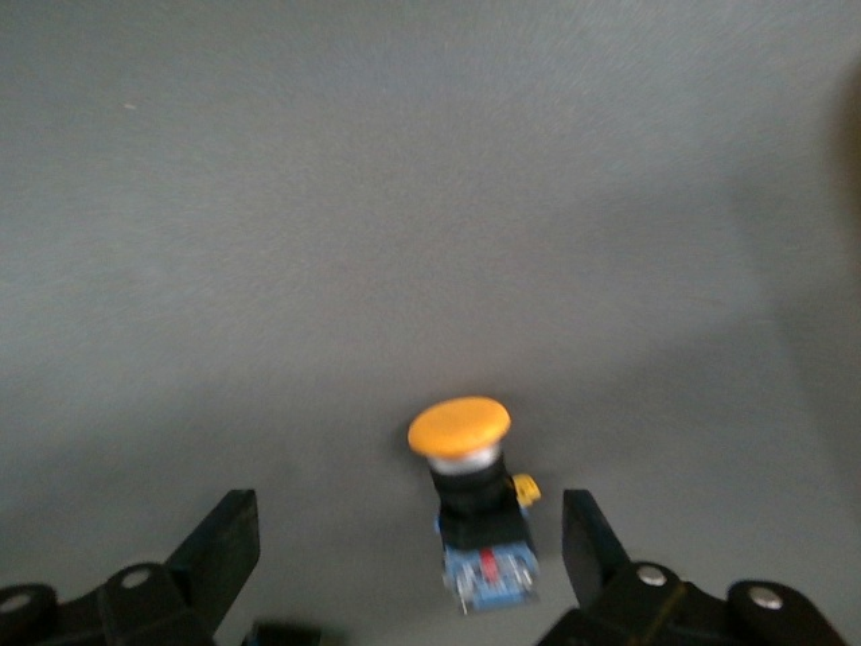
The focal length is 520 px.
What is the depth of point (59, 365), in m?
0.22
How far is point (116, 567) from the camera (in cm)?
23.6
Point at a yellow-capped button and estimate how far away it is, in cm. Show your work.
Position in the image: (459, 427)
Edges: (411, 444), (505, 410)
Size in pixels = √((505 - 411)² + (444 - 410)²) = 100 px
Physical size ≈ 3.8 cm
Depth = focal length · physical size / size in pixels = 520 · 3.8 / 100 = 19.8 cm
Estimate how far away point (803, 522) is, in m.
0.22
